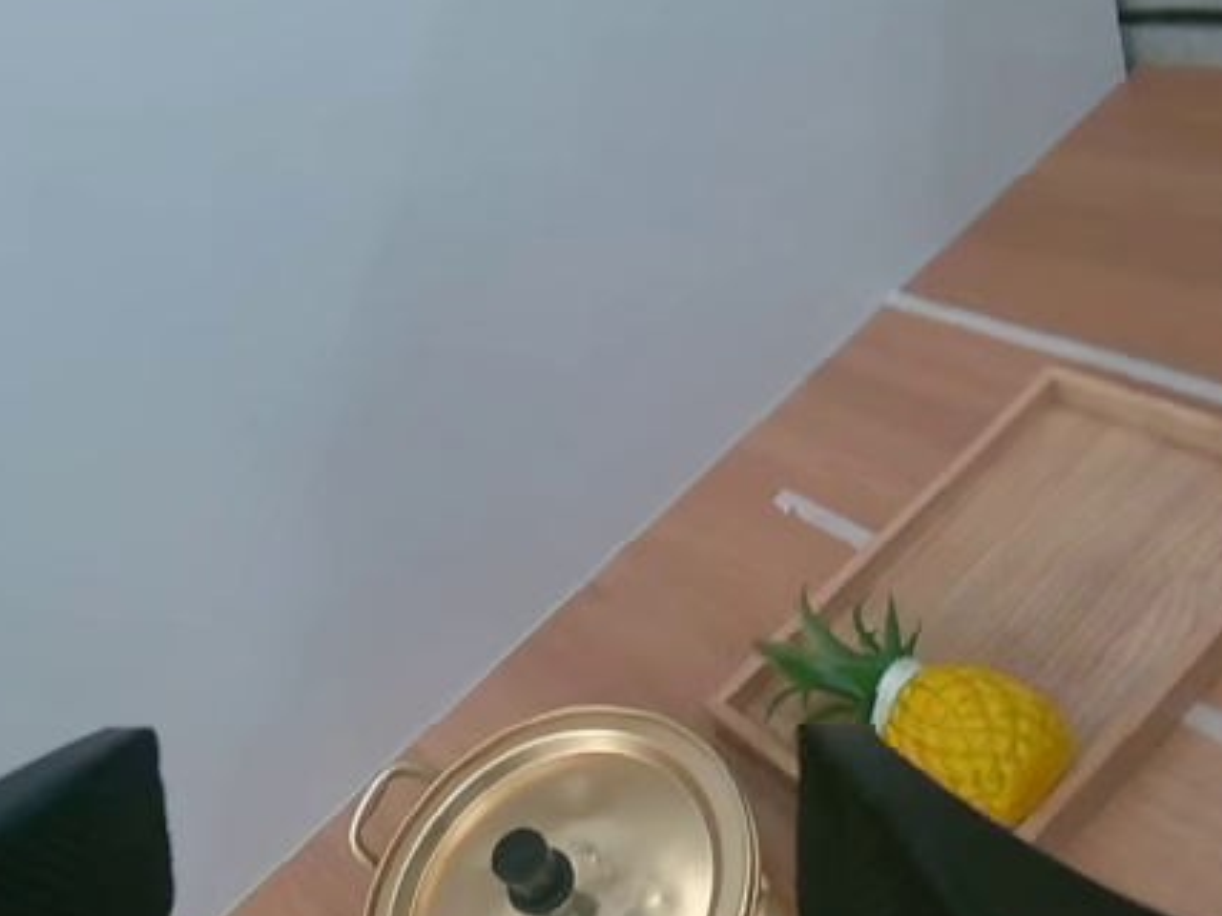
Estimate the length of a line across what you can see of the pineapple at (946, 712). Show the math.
Actual size ≈ 12.2 cm
Edge pixels: (796, 641), (1065, 769)
Size in pixels = √((1065 - 796)² + (769 - 641)²) = 298 px
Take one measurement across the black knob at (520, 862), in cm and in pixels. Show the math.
Actual size ≈ 3.5 cm
Edge pixels: (498, 840), (561, 903)
Size in pixels = √((561 - 498)² + (903 - 840)²) = 89 px
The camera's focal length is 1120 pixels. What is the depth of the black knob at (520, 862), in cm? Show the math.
Depth = focal length × actual size / size in pixels = 1120 × 3.5 / 89 = 44.0 cm
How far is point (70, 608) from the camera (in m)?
0.49
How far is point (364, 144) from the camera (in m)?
0.49
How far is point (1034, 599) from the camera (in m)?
0.51
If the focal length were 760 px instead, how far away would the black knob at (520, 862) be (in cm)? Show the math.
Depth = focal length × actual size / size in pixels = 760 × 3.5 / 89 = 29.9 cm
